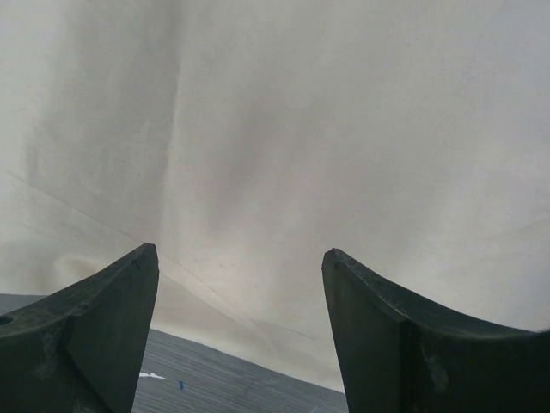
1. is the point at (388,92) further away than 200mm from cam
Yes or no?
Yes
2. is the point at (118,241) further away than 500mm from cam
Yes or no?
No
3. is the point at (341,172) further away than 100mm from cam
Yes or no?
Yes
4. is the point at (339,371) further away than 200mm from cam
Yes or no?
Yes
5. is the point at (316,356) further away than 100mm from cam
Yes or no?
Yes
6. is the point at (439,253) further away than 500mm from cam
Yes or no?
No
